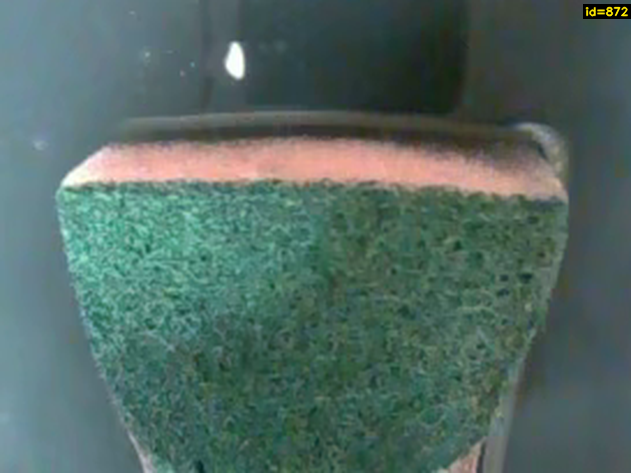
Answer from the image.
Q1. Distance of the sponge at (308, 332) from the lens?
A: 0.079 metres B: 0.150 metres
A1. A

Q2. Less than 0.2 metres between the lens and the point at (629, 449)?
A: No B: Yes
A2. B

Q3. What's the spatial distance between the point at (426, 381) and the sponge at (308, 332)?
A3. 0.014 metres.

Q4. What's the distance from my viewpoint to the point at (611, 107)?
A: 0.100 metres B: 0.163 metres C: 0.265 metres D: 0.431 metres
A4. A

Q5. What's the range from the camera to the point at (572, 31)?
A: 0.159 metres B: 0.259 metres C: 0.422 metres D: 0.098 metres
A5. D

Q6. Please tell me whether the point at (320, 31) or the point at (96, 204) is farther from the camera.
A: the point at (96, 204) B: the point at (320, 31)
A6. B

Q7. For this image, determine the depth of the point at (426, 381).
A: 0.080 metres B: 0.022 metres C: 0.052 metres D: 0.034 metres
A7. A

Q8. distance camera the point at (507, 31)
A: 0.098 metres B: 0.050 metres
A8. A

